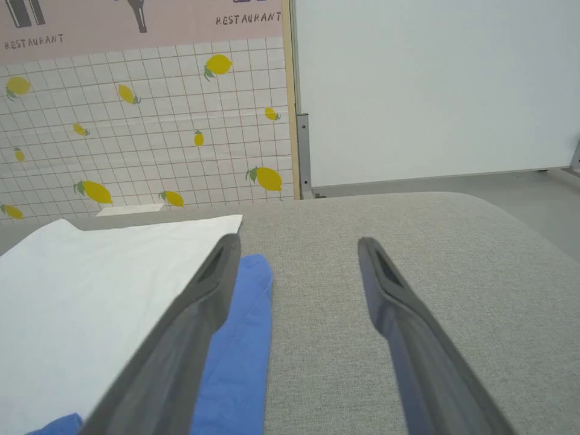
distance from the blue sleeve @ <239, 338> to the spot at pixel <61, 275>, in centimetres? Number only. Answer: 25.4
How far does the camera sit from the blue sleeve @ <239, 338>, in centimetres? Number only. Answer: 25.0
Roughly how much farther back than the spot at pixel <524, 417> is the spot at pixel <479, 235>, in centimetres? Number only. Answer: 19.3
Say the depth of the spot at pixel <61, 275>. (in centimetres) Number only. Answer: 34.8
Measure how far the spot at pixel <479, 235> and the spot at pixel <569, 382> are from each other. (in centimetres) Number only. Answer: 20.4
